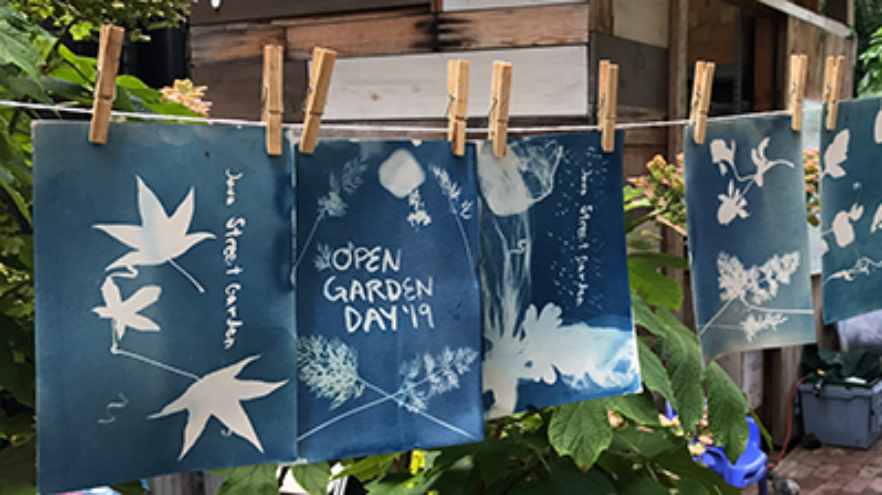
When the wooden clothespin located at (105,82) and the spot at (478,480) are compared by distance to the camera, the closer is the wooden clothespin located at (105,82).
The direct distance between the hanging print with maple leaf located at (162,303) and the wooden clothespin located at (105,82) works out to sixteen centimetres.
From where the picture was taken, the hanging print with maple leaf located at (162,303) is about one hundred centimetres away.
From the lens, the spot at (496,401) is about one hundred eighteen centimetres away.
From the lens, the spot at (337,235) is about one hundred eight centimetres away.
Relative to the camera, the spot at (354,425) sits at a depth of one hundred ten centimetres.
